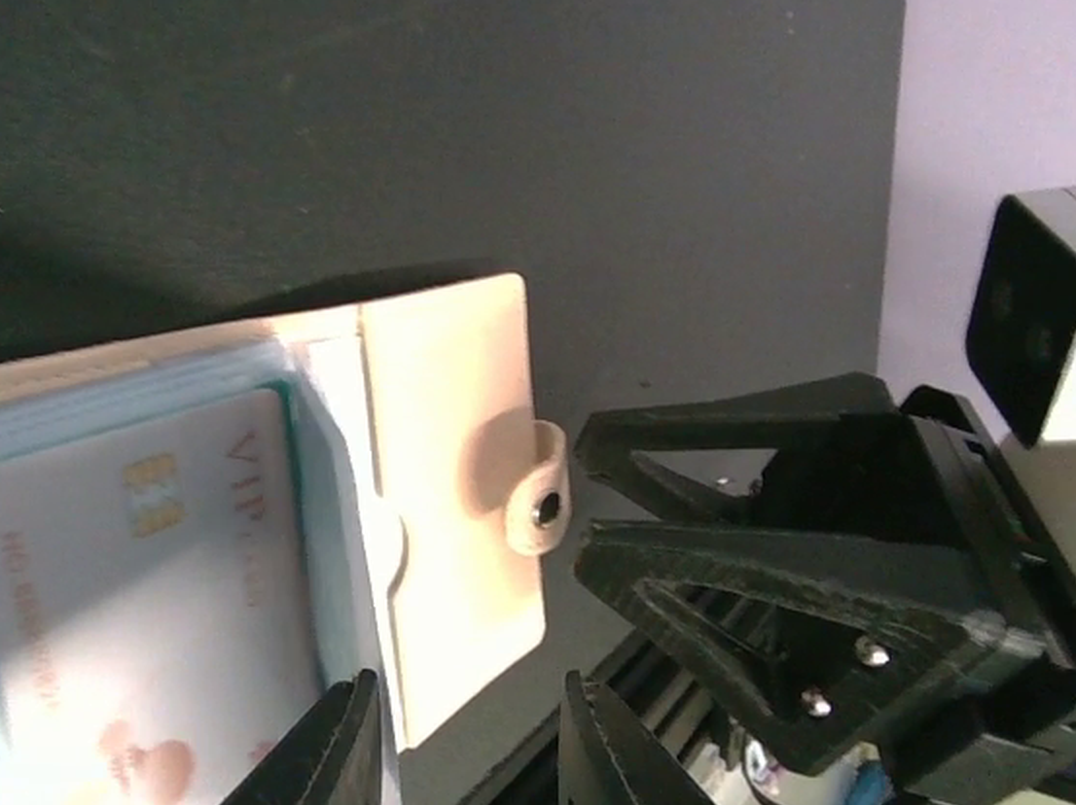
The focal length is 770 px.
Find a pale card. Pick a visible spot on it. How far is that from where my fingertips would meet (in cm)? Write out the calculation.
Where the fingertips would meet: at (472, 720), depth ≈ 9.6 cm
Pale card: at (135, 607), depth ≈ 11.5 cm
Forward = object depth − fingertip depth = 11.5 − 9.6 = 1.9 cm
Right of the fingertips ≈ -5.1 cm
Down from the fingertips ≈ -1.0 cm
Total distance = √(forward² + right² + down²) = √(1.9² + (-5.1)² + (-1.0)²) = 5.5 cm
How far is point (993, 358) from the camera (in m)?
0.17
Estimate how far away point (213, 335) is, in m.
0.13
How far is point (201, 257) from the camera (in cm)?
12.9
